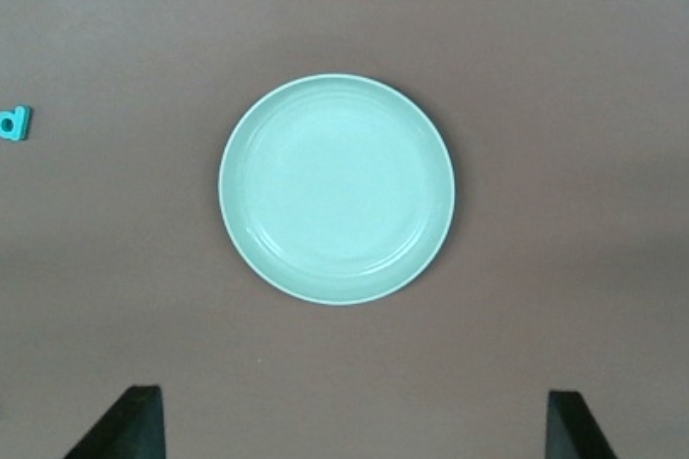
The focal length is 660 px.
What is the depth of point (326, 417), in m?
0.618
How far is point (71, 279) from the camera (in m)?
0.598
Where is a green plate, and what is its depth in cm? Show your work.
Position in the image: (338, 191)
Endpoints: (220, 189), (453, 189)
Size in pixels = 453 - 220 = 233 px
Physical size ~ 19.8 cm
Distance = focal length * physical size / size in pixels = 660 * 19.8 / 233 = 56.1 cm
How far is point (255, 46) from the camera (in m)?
0.555
